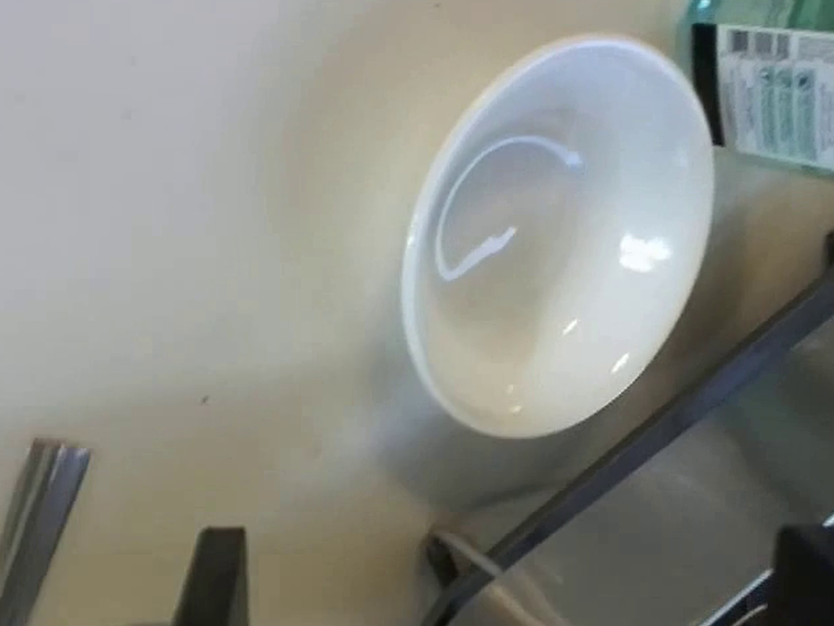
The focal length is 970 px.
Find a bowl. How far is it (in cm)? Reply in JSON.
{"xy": [561, 220], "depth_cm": 36.7}
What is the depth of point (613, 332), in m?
0.375
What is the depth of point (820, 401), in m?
0.357
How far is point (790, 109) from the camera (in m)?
0.335
